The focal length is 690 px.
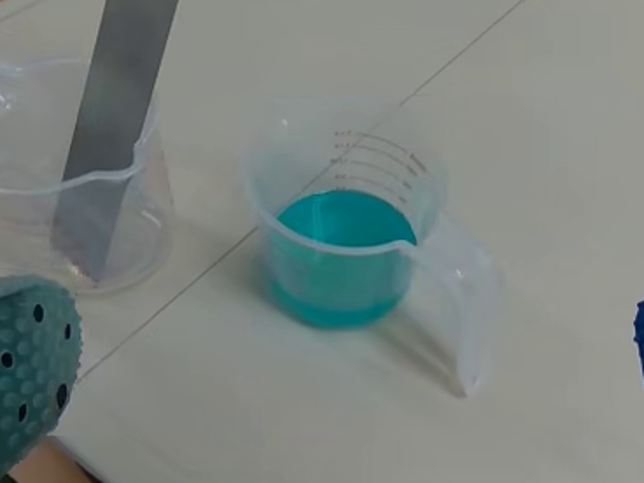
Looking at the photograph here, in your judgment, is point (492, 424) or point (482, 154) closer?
point (492, 424)

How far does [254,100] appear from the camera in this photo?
46.4 centimetres

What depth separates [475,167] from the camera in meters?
0.429

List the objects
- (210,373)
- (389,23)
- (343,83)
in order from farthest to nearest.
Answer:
(389,23) > (343,83) > (210,373)

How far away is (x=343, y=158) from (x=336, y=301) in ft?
0.259

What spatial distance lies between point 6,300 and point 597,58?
489 millimetres

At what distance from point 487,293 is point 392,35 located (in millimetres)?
274

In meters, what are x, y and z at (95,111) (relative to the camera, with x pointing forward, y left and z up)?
(0.351, 0.107, 0.062)

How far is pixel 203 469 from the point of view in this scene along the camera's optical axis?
12.31 inches

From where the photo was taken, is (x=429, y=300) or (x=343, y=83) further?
(x=343, y=83)

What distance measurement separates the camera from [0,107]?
35.4cm

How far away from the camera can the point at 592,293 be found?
369 millimetres

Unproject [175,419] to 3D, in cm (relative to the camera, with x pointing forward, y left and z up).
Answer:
(32.8, 6.8, -8.4)

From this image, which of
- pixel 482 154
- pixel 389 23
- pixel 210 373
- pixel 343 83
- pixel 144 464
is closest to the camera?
pixel 144 464

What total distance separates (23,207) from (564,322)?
0.266 metres

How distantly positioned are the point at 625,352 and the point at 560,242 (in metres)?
0.078

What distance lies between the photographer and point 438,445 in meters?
0.317

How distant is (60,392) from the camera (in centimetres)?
11.1

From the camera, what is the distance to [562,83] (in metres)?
0.478

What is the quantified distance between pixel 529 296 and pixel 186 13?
0.320 m

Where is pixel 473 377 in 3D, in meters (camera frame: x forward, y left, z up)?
(0.335, -0.076, -0.068)

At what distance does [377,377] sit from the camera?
340mm

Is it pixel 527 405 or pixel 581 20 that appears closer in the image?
pixel 527 405
